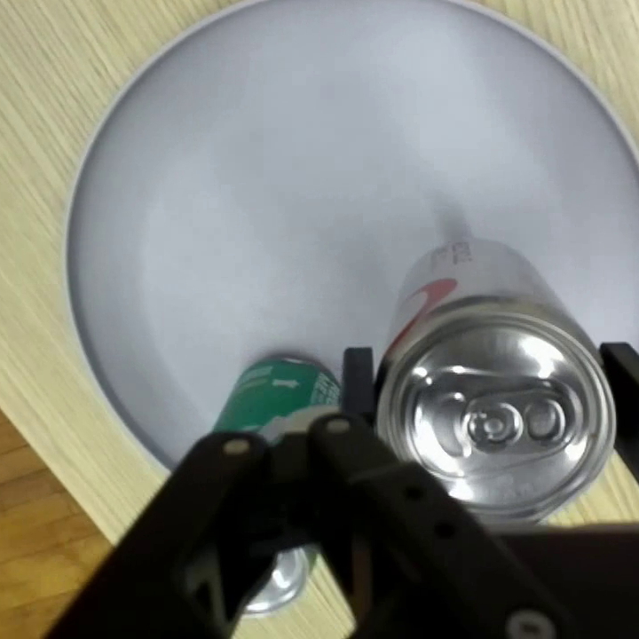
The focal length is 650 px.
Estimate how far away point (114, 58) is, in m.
0.27
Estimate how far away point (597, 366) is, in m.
0.15
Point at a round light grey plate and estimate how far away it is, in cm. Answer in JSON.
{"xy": [341, 131], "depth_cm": 26.8}
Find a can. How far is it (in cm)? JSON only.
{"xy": [494, 391], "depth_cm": 14.8}
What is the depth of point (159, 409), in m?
0.32
